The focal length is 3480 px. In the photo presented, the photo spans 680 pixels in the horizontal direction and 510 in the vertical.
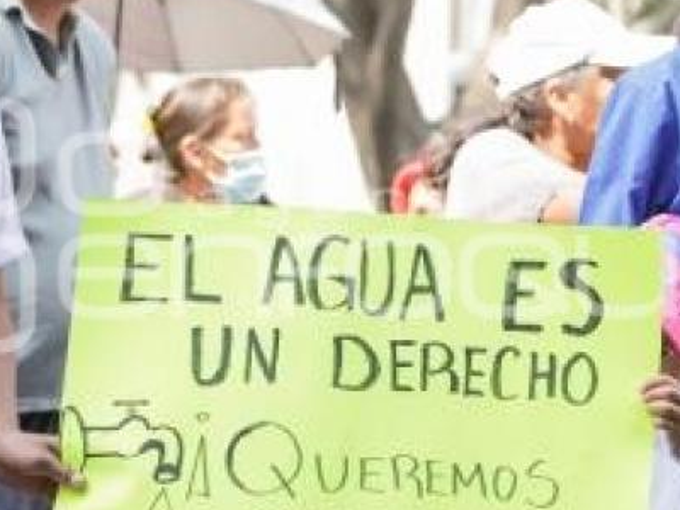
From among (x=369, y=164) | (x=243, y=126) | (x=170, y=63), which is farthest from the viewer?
(x=369, y=164)

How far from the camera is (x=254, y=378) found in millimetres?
4871

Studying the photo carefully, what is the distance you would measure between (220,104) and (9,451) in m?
3.74

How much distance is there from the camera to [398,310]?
16.1ft

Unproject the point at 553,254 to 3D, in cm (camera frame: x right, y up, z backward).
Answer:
(30, 0, -487)

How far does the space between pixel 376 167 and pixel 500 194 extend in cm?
774

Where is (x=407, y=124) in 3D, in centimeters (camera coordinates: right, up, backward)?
(28, 53, -1431)

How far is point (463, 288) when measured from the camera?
16.1 feet

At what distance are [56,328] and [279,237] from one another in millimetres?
797

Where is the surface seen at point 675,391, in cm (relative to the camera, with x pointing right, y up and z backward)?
(46, -19, -480)

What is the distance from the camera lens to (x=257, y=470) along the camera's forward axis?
4830 mm

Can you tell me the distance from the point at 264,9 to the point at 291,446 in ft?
20.6

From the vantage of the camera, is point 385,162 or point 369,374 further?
point 385,162

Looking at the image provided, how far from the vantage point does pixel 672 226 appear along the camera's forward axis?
5208 millimetres

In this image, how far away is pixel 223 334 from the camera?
4.88 metres

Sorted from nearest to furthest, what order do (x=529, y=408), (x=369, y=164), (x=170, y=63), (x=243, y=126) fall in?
(x=529, y=408)
(x=243, y=126)
(x=170, y=63)
(x=369, y=164)

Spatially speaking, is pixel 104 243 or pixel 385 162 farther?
pixel 385 162

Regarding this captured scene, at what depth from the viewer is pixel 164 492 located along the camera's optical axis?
4.78 metres

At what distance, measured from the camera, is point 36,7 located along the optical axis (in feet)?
18.8

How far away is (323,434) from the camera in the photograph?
4.86 m

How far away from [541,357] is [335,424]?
30 cm

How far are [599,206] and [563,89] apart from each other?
135 cm
